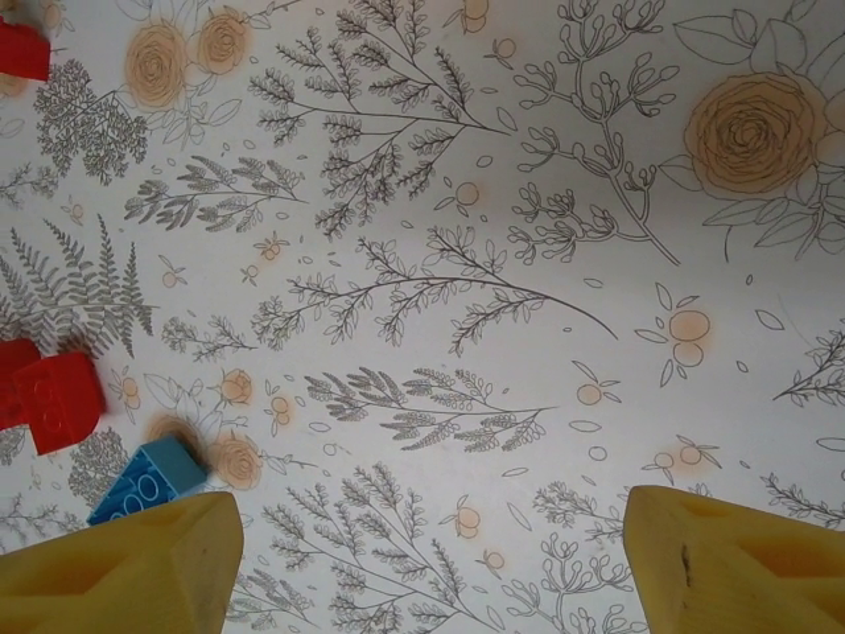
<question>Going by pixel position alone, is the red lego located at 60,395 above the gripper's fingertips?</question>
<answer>yes</answer>
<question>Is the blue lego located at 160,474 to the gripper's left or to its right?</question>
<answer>left</answer>
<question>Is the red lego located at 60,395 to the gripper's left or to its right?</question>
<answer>left</answer>
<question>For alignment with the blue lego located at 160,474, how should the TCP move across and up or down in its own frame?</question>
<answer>131 mm to the left, then 105 mm down</answer>
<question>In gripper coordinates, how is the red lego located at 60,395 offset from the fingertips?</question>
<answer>189 mm to the left, then 76 mm down, then 153 mm forward</answer>
